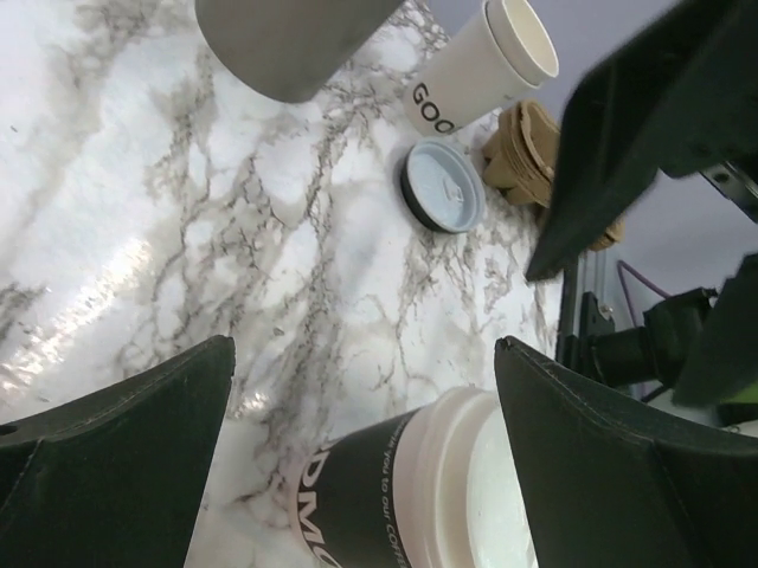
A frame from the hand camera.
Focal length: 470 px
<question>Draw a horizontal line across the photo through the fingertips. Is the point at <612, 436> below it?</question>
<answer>Yes.</answer>
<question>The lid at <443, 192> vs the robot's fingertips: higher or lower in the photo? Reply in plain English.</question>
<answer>In the photo, the lid at <443, 192> appears higher than the robot's fingertips.</answer>
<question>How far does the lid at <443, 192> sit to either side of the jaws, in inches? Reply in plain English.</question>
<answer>The arm's lateral step to align the jaws with the lid at <443, 192> is 2.5 inches right.</answer>
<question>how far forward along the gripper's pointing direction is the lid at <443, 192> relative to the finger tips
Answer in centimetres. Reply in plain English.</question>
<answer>The gripper's remaining advance to be level with the lid at <443, 192> is 26.4 centimetres.</answer>
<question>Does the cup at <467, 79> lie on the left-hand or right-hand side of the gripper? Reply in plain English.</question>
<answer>The cup at <467, 79> is positioned to the gripper's right.</answer>
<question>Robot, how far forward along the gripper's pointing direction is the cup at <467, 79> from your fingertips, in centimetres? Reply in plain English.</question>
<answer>The remaining forward travel before the fingers are even with the cup at <467, 79> is 31.9 centimetres.</answer>
